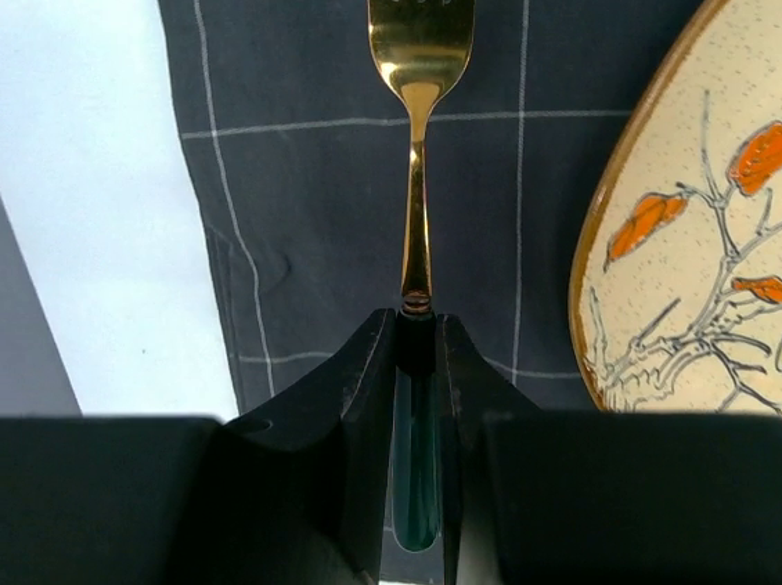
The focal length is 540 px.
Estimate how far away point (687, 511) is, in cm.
3.0
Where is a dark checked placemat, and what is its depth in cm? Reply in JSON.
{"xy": [294, 129], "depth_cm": 16.9}
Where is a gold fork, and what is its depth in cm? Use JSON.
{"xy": [420, 39], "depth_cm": 12.4}
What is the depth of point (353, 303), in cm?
19.2
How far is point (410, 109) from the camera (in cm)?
12.9
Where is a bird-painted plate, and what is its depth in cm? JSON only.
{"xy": [727, 292], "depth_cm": 16.9}
